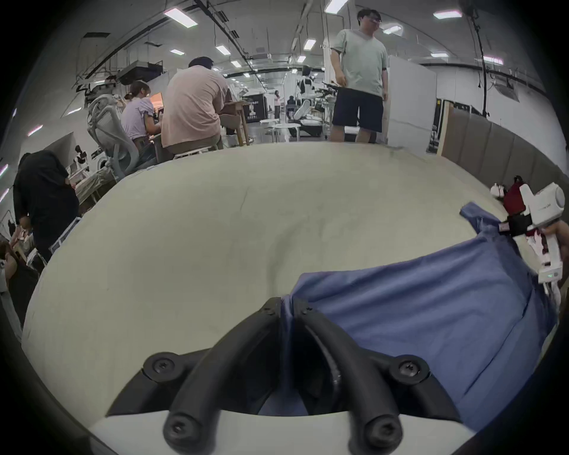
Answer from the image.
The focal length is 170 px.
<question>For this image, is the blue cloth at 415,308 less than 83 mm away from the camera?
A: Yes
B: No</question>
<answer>B: No</answer>
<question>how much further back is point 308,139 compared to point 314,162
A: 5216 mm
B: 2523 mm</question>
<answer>B: 2523 mm</answer>
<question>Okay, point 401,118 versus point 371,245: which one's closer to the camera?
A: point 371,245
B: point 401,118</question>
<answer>A: point 371,245</answer>
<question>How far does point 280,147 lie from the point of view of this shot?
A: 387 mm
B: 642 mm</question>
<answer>B: 642 mm</answer>
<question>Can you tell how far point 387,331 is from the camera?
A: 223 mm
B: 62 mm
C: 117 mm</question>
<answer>C: 117 mm</answer>
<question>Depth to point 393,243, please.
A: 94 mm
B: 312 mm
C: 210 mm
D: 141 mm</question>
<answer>C: 210 mm</answer>
